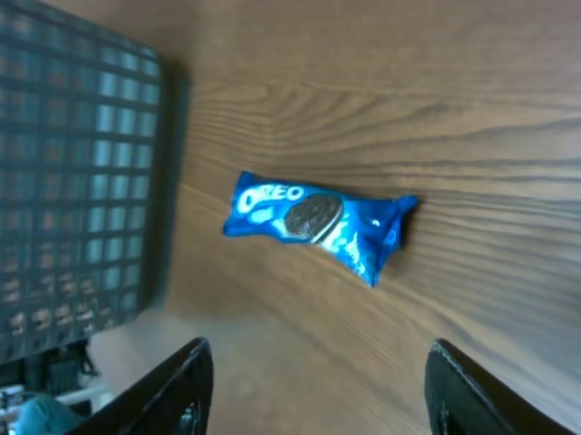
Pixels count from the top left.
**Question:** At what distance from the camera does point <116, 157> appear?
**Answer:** Estimated at 435mm.

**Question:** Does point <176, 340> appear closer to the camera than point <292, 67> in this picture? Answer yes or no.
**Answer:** no

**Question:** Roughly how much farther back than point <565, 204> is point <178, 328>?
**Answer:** Roughly 326mm.

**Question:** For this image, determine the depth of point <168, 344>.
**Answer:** 531mm from the camera.

